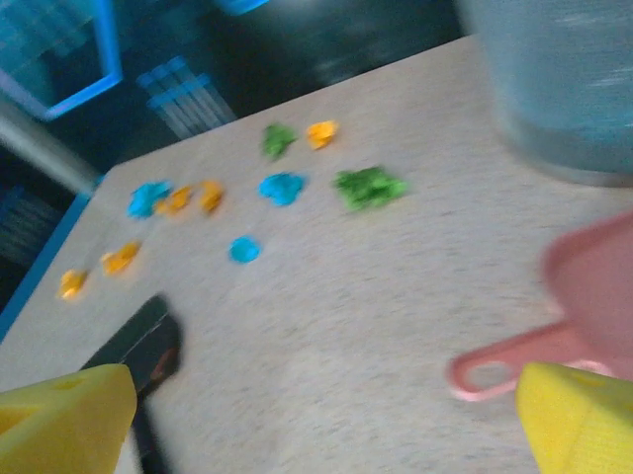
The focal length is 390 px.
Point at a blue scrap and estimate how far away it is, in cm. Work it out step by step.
Pixel: (243, 249)
Edges: (245, 236), (245, 263)
Apparent size = 263 - 236 = 27 px
Physical size ~ 3.1 cm
Depth = focal length * physical size / apparent size = 390 * 3.1 / 27 = 44.8 cm
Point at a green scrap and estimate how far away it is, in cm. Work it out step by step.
Pixel: (371, 186)
Edges: (339, 192), (405, 183)
Apparent size = sqrt((405 - 339)**2 + (192 - 183)**2) = 67 px
Physical size ~ 6.5 cm
Depth = focal length * physical size / apparent size = 390 * 6.5 / 67 = 37.8 cm
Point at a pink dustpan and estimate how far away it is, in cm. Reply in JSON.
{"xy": [584, 291], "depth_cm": 26.2}
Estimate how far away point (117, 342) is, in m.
0.455
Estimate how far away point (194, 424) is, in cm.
35.4
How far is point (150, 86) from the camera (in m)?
0.641
